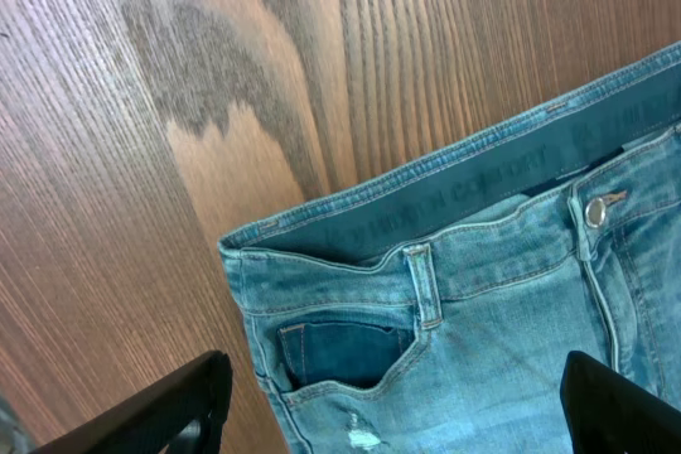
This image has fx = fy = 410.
Would you say the denim is less than 21 centimetres from the gripper's fingertips? Answer yes or no. yes
